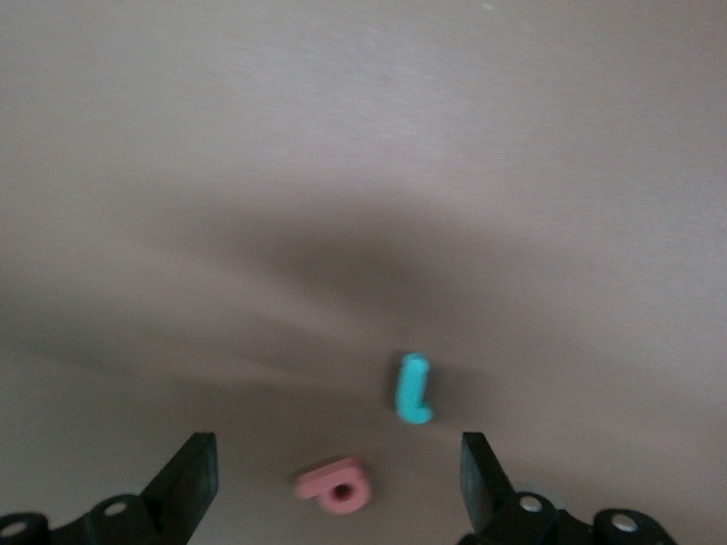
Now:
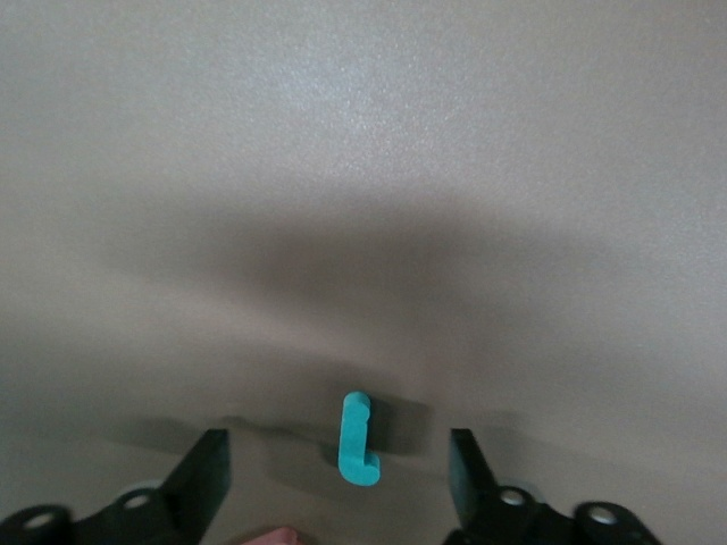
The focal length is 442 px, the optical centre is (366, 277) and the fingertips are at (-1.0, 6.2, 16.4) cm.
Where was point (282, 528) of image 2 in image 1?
[348, 457]
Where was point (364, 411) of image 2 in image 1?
[420, 366]
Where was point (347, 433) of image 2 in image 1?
[407, 382]
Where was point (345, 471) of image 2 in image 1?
[401, 412]
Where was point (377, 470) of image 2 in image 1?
[430, 411]
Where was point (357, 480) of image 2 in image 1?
[412, 419]
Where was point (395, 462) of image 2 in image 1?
[442, 406]
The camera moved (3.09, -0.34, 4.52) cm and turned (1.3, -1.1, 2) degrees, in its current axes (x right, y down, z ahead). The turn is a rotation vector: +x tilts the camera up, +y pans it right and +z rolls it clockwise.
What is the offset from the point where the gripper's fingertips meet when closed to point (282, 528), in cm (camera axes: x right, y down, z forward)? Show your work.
In image 1: (348, 457)
Lens distortion: small
Without the rotation = (348, 457) rotated by (-1.3, 1.1, -2) degrees = (363, 469)
Disparity in x = 363 − 282 = 81 px
Pixels from centre = 363 − 366 = -3 px
Depth = (focal length × move right − pixels from centre × move ahead) ÷ disparity = (442 × 3.09 − (-3) × 4.52) ÷ 81 = (1365.78 − (-13.56)) ÷ 81 = 1379.34 ÷ 81 = 17.0 cm
Right of the camera ≈ -3.3 cm
Down from the camera ≈ 9.8 cm
From the fingertips = (right, down, depth) − fingertips = (-3.3, 9.8, 17.0) − (-1.0, 6.2, 16.4) = (-2.3, 3.6, 0.6) cm
Between the fingers? no
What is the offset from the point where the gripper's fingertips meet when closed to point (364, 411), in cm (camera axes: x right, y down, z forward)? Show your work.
In image 1: (420, 366)
Lens distortion: small
Without the rotation = (420, 366) rotated by (-1.3, 1.1, -2) degrees = (432, 375)
Disparity in x = 432 − 364 = 68 px
Pixels from centre = 432 − 366 = 66 px
Depth = (focal length × move right − pixels from centre × move ahead) ÷ disparity = (442 × 3.09 − 66 × 4.52) ÷ 68 = (1365.78 − 298.32) ÷ 68 = 1067.46 ÷ 68 = 15.7 cm
Right of the camera = (x − centre x) × depth ÷ focal length = (364 − 366) × 15.7 ÷ 442 = -0.1 cm
Down from the camera = (y − centre y) × depth ÷ focal length = (411 − 277) × 15.7 ÷ 442 = 4.8 cm
From the fingertips = (right, down, depth) − fingertips = (-0.1, 4.8, 15.7) − (-1.0, 6.2, 16.4) = (0.9, -1.4, -0.7) cm
Between the fingers? maybe
